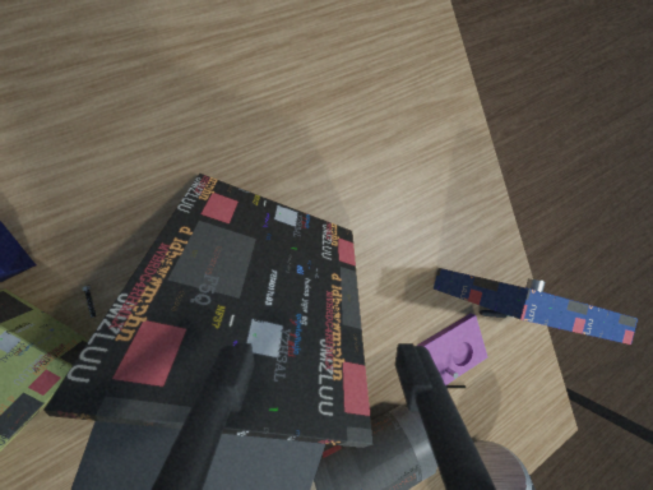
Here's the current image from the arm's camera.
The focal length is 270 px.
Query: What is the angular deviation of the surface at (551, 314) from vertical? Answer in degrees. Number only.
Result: 90
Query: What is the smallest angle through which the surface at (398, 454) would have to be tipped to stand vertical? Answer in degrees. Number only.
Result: 50
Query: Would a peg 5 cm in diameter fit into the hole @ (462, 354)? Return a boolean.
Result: False
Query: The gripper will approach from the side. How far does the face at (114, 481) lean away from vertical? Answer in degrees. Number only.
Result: 90
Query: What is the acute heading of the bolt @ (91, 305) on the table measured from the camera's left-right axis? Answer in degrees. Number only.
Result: 82
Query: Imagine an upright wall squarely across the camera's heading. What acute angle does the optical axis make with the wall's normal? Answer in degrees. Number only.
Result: 72
